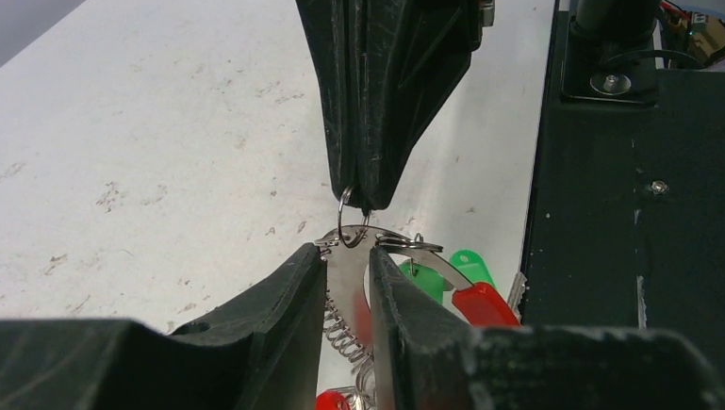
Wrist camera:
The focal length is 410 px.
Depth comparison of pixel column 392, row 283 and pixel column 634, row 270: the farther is pixel column 634, row 270.
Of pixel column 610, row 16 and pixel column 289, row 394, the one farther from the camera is pixel column 610, row 16.
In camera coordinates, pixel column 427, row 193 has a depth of 30.9 cm.
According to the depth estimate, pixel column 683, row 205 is 26.9 cm from the camera.
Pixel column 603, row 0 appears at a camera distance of 33.4 cm.
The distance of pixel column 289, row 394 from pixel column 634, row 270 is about 24.5 cm.
